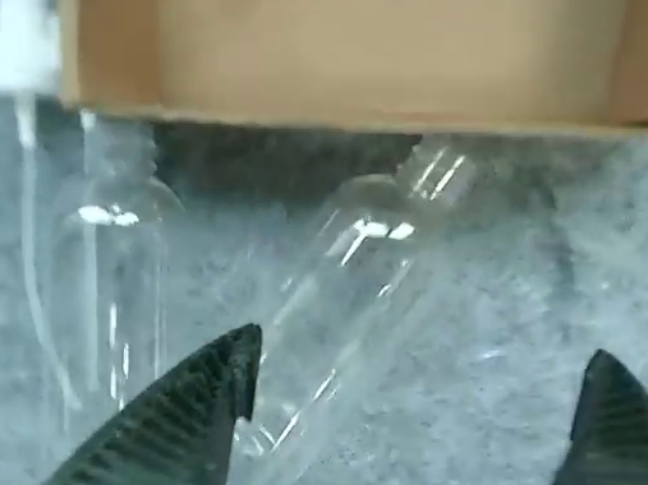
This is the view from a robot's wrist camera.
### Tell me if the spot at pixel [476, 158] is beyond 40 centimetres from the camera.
No.

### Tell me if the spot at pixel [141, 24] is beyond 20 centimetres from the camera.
No.

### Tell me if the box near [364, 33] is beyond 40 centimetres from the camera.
No.

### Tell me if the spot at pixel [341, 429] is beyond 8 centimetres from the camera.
Yes.

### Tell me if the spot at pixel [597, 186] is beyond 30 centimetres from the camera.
No.

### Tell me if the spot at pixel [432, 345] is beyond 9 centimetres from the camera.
Yes.

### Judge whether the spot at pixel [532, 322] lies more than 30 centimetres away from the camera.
No.

